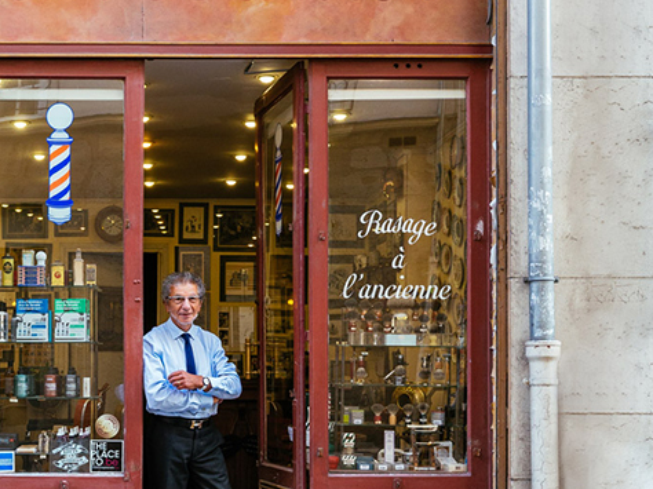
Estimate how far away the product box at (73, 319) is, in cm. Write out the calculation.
Edges: (71, 298), (71, 342)
Real size ~ 25.4 cm
Apparent size = 342 - 298 = 44 px
Focal length ~ 1130 px
Distance from the camera = focal length * real size / apparent size = 1130 * 25.4 / 44 = 652.3 cm
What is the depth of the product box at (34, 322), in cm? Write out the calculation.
Edges: (32, 298), (32, 342)
Real size ~ 24.9 cm
Apparent size = 342 - 298 = 44 px
Distance from the camera = focal length * real size / apparent size = 1130 * 24.9 / 44 = 639.5 cm
